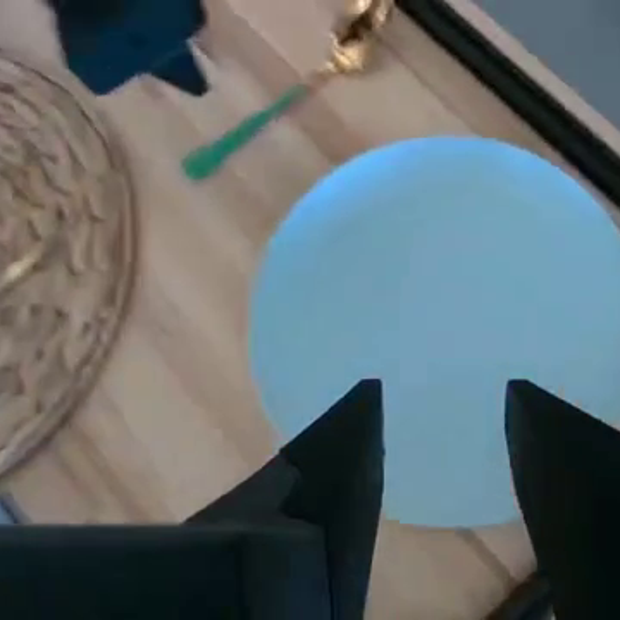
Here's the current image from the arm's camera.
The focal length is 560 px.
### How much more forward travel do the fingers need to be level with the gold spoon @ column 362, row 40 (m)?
The gold spoon @ column 362, row 40 is 0.390 meters ahead.

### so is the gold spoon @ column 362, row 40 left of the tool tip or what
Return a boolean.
True

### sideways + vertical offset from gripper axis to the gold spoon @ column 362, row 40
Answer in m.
The gripper should go 0.036 meters left and 0.101 meters up.

